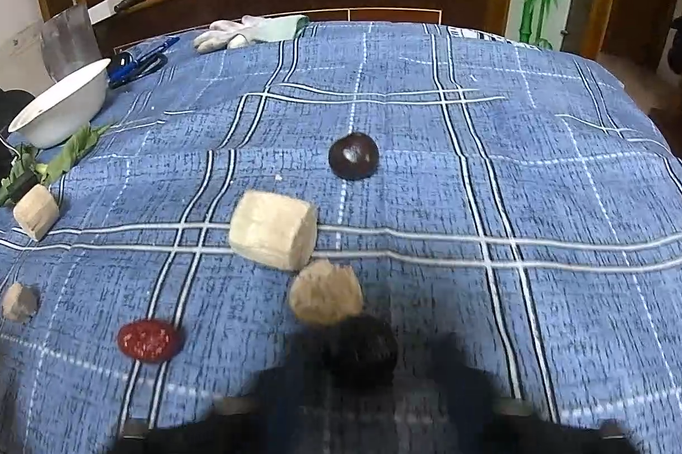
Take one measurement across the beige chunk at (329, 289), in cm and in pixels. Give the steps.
Physical size ~ 2.6 cm
Opposite edges: (289, 306), (357, 279)
Apparent size = sqrt((357 - 289)**2 + (306 - 279)**2) = 73 px
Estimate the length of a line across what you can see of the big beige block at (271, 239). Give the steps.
Physical size ~ 2.8 cm
Opposite edges: (265, 266), (282, 194)
Apparent size = sqrt((282 - 265)**2 + (266 - 194)**2) = 74 px
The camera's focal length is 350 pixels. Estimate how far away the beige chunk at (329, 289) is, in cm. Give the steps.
Depth = focal length * physical size / apparent size = 350 * 2.6 / 73 = 12.5 cm
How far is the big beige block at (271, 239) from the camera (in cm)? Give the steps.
Depth = focal length * physical size / apparent size = 350 * 2.8 / 74 = 13.2 cm
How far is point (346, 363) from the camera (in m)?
0.101
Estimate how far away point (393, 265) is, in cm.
14.0
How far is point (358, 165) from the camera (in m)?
0.166
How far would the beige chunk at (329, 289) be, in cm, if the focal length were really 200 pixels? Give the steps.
Depth = focal length * physical size / apparent size = 200 * 2.6 / 73 = 7.1 cm
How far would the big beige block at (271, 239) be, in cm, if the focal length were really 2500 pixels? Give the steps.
Depth = focal length * physical size / apparent size = 2500 * 2.8 / 74 = 94.6 cm
